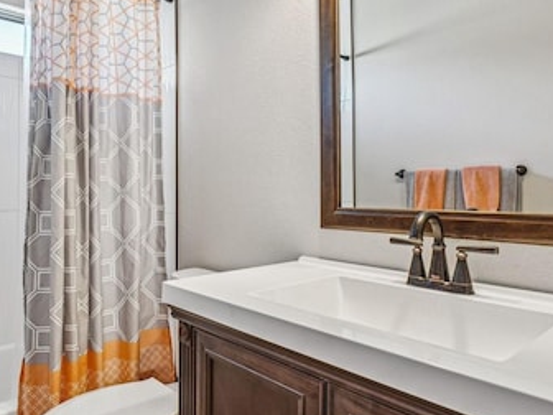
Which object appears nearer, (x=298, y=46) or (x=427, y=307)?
(x=427, y=307)

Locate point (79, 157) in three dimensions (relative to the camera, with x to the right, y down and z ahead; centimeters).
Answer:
(-80, -20, 173)

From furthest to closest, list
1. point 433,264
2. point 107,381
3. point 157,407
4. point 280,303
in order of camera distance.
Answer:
point 107,381
point 157,407
point 433,264
point 280,303

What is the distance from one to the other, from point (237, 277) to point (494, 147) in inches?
28.8

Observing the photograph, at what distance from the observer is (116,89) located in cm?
185

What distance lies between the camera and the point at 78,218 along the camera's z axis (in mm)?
1699

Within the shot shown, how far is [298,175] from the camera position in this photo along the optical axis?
1613mm

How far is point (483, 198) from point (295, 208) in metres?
0.60

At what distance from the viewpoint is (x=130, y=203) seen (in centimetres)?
189

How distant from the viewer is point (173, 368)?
199 cm

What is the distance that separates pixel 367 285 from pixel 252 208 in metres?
0.65

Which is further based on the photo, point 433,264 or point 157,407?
point 157,407

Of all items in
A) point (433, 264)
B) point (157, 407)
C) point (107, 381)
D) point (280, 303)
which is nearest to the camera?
point (280, 303)

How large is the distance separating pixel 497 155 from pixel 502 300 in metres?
0.35

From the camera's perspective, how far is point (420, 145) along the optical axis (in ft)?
4.45

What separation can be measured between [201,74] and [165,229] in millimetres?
722

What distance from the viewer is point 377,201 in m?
1.41

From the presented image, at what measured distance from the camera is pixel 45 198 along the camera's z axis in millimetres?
1616

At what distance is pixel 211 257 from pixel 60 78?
3.13ft

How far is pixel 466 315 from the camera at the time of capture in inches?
43.3

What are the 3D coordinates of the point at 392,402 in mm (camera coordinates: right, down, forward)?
(177, 311, 765)

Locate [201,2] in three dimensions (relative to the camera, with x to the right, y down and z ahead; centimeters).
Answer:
(-34, -90, 197)

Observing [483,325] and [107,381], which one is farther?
[107,381]
